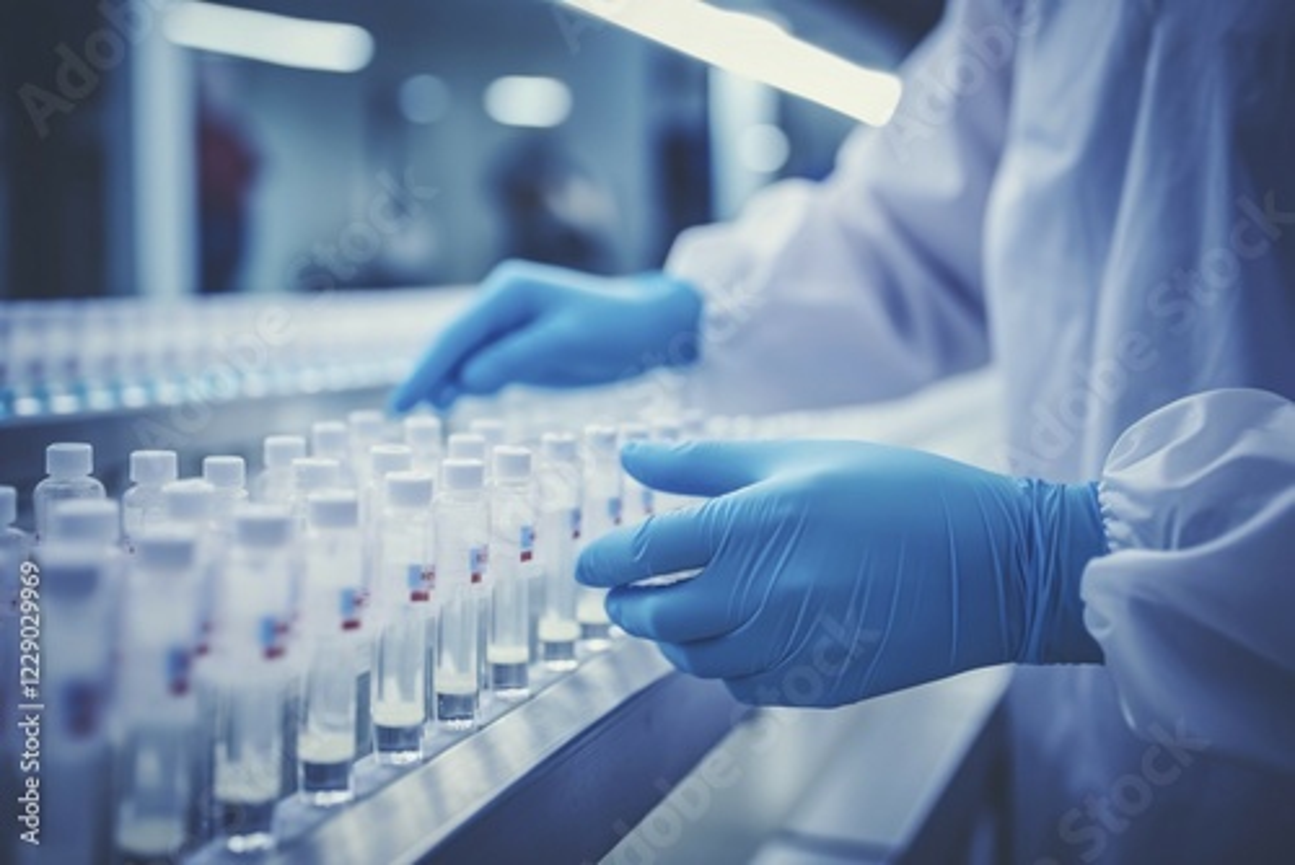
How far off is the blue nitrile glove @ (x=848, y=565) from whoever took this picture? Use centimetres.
60.0
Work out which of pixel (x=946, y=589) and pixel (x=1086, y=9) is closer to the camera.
pixel (x=946, y=589)
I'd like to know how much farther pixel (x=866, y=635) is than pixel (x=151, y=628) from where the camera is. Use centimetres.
10.7
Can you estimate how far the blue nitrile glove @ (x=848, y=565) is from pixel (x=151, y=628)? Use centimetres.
23.2
